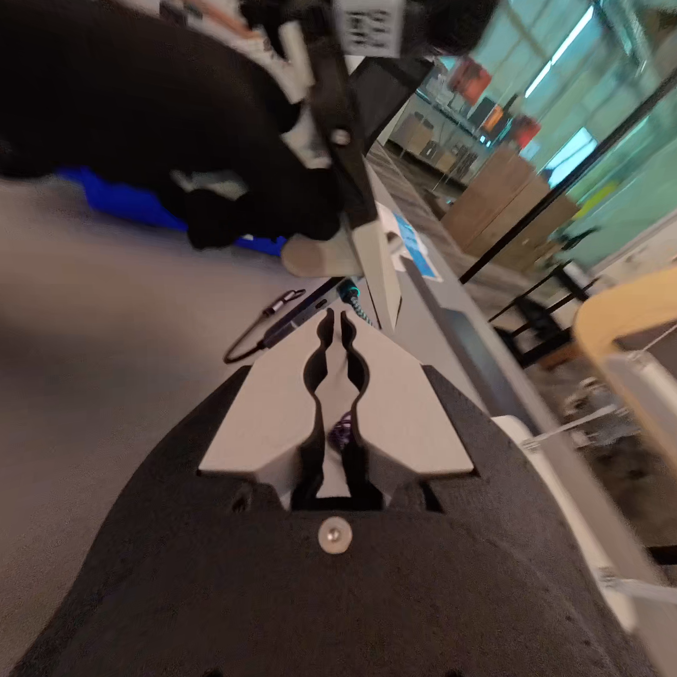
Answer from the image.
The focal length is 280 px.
Q: The spot at <536, 25> — depth?
A: 229.1 cm
B: 412.3 cm
C: 127.3 cm
D: 70.7 cm
A: B
Q: The spot at <192, 459> — depth?
A: 2.0 cm
B: 6.5 cm
C: 11.7 cm
D: 3.6 cm
A: B
Q: The spot at <477, 277> — depth?
A: 143.9 cm
B: 302.4 cm
C: 68.4 cm
D: 32.6 cm
A: B
Q: The spot at <46, 101> — depth?
A: 21.7 cm
B: 41.9 cm
C: 11.2 cm
A: C
Q: The spot at <504, 267> — depth?
A: 816.5 cm
B: 256.2 cm
C: 377.1 cm
D: 554.9 cm
A: C
Q: The spot at <281, 124> — depth?
A: 31.1 cm
B: 14.8 cm
A: B
Q: How far does the spot at <635, 389> lie from the point of view of this shot?
A: 65.3 cm
B: 109.4 cm
C: 23.3 cm
D: 39.0 cm
A: C
